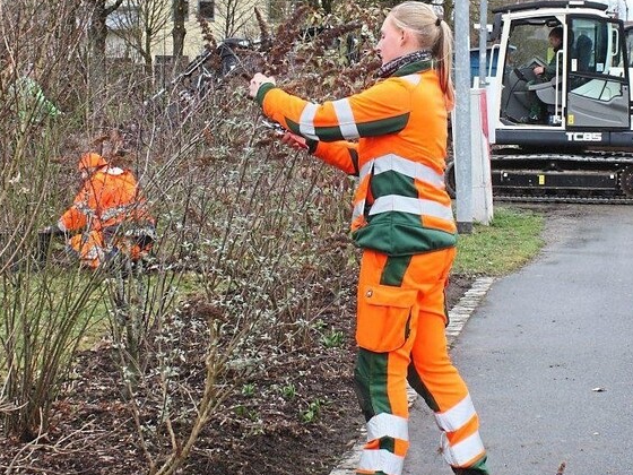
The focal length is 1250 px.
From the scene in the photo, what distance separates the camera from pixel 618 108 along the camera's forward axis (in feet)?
66.1

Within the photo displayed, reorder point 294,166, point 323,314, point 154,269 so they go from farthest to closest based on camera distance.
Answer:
point 323,314, point 294,166, point 154,269

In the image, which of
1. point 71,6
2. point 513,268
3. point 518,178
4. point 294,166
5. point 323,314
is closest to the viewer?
point 71,6

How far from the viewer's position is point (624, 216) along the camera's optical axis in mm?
17720

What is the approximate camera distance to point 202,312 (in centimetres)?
510

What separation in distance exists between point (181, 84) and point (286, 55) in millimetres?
583

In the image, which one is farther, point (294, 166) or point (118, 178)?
point (294, 166)

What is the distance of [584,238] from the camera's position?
15.0m

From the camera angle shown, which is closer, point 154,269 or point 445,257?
point 445,257

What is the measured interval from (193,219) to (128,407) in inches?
40.6

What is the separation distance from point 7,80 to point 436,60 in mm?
1686

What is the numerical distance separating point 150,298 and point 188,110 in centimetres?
91

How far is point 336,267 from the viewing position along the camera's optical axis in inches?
314

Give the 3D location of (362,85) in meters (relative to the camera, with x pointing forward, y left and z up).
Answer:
(7.80, -0.29, 0.95)

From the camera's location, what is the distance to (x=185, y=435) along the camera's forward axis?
524cm

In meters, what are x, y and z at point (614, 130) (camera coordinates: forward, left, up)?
(20.08, -4.81, 1.73)

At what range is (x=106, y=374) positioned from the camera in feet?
20.3

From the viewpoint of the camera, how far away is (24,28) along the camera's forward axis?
177 inches

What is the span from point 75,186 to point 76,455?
1.09 meters

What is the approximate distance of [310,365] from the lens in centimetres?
710

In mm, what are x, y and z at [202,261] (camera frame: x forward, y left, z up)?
(6038, 545, -117)

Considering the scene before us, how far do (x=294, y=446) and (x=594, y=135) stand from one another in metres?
15.2

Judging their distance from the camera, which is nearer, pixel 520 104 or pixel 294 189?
pixel 294 189
